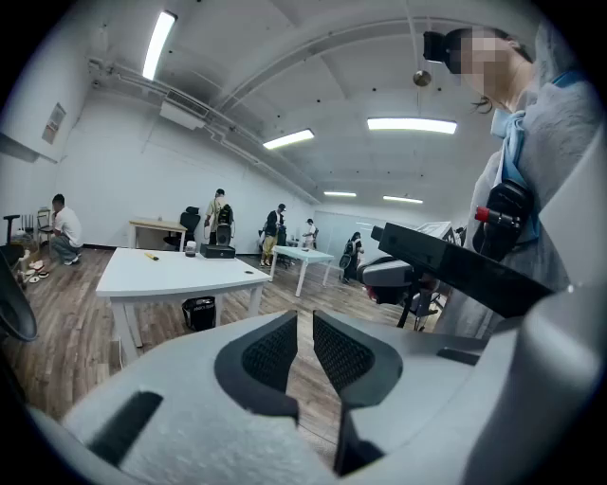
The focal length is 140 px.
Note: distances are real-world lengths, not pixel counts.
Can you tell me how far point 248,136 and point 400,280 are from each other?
4174mm

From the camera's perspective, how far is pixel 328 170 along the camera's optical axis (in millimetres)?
4901

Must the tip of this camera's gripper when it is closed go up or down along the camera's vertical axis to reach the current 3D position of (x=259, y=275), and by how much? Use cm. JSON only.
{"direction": "down", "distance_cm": 15.4}

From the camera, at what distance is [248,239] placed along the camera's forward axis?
4180 millimetres

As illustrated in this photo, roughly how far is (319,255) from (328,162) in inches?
133.88

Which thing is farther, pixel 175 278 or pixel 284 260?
pixel 284 260

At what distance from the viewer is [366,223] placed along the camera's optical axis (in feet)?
16.819

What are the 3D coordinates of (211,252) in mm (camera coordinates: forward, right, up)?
(898, -649, -68)

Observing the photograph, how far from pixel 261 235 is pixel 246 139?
277.3 cm

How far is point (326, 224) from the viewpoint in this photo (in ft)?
19.650

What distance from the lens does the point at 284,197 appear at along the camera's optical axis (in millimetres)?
5098

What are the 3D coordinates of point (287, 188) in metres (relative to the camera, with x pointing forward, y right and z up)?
(5.174, -0.597, 2.037)

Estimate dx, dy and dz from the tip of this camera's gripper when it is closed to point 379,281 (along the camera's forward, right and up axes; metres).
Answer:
(0.066, 0.095, 0.001)

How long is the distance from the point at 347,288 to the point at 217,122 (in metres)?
4.813

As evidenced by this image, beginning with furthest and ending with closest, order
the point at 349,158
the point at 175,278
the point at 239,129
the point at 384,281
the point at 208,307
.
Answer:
the point at 349,158
the point at 239,129
the point at 208,307
the point at 175,278
the point at 384,281

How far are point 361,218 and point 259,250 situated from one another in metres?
3.953

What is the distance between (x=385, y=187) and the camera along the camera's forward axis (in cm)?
479.0

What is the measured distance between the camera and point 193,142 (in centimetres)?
237.9

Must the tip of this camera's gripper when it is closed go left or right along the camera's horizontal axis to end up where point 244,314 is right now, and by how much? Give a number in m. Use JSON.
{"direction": "left", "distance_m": 0.727}

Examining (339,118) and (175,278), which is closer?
(175,278)

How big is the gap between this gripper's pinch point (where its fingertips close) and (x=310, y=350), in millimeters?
1487

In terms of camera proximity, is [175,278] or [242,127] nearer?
[175,278]

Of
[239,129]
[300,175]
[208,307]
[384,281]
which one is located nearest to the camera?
[384,281]

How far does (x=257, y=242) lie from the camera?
14.722 feet

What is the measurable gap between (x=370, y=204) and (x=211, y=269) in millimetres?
5618

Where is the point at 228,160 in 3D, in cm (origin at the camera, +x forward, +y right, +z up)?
(321.1, -199.5, 218.0)

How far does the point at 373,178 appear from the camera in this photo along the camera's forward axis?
4.694m
